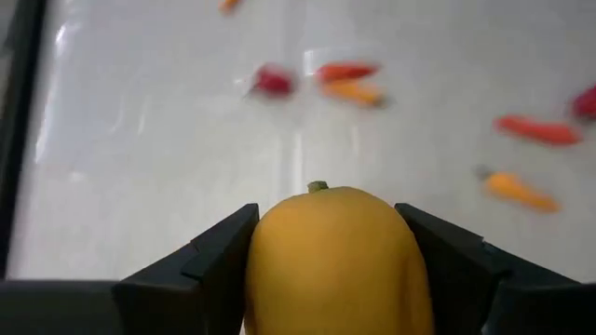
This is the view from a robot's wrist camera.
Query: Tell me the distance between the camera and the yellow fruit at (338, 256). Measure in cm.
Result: 7.4 centimetres.
